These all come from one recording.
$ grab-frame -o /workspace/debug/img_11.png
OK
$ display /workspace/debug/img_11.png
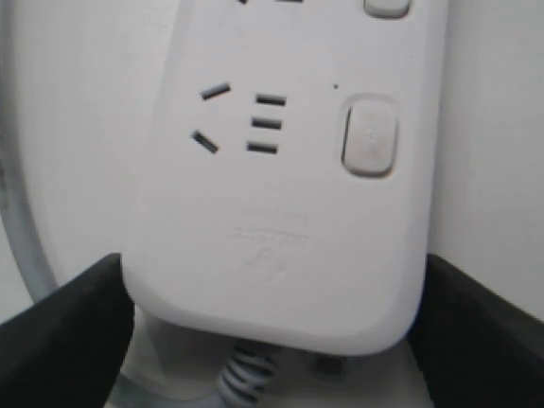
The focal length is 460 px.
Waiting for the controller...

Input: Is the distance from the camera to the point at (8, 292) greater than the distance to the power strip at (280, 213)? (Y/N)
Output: Y
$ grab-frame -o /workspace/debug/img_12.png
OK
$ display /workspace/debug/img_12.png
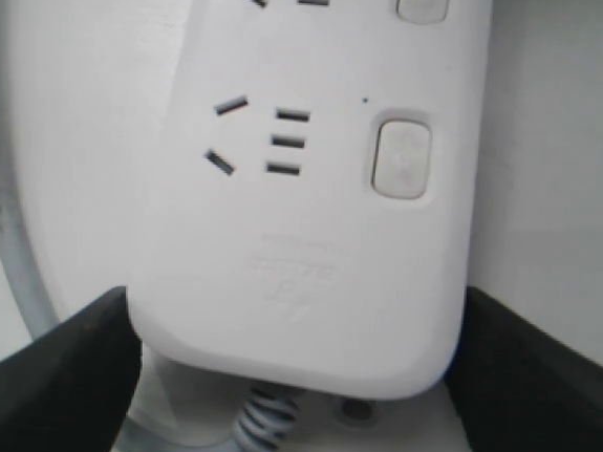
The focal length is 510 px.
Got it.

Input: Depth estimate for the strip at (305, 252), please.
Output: roughly 9.6 cm
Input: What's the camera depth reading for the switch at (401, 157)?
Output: roughly 9.9 cm
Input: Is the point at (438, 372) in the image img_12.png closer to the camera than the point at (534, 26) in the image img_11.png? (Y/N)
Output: Y
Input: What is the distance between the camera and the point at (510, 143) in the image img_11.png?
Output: roughly 13.8 cm
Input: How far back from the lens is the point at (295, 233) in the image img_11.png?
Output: roughly 10.1 cm
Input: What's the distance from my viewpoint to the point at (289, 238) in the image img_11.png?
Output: roughly 10.1 cm
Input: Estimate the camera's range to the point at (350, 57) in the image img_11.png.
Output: roughly 10.9 cm
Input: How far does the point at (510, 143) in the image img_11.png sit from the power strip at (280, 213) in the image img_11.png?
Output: roughly 8.0 cm
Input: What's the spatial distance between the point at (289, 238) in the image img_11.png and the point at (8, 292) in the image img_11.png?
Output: roughly 9.3 cm
